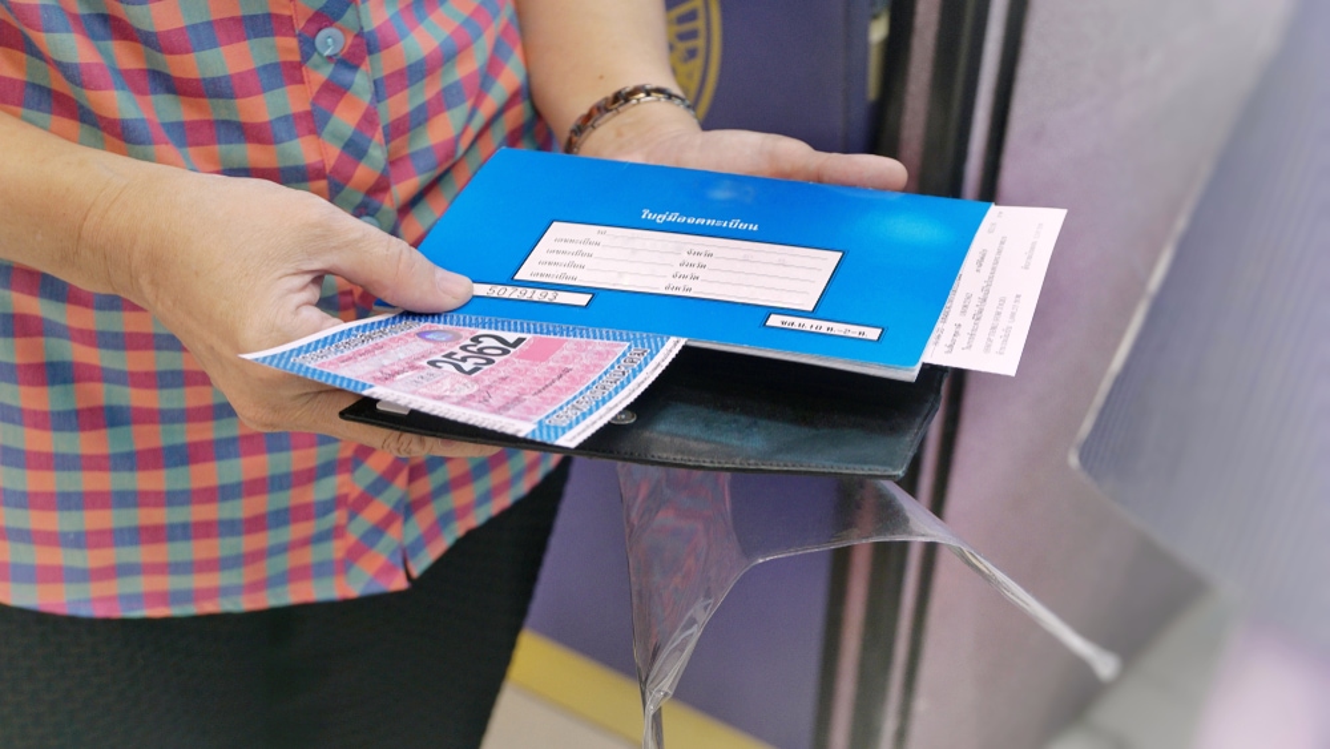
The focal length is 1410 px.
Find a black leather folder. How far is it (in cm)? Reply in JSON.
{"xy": [741, 421], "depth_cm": 46.4}
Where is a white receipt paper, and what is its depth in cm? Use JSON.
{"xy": [996, 292], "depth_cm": 49.3}
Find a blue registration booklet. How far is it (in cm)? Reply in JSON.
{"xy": [750, 261], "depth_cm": 51.4}
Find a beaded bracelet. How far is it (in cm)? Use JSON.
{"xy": [619, 107], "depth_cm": 62.6}
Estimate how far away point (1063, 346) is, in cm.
66.5
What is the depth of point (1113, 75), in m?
0.618
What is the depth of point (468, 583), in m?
0.639
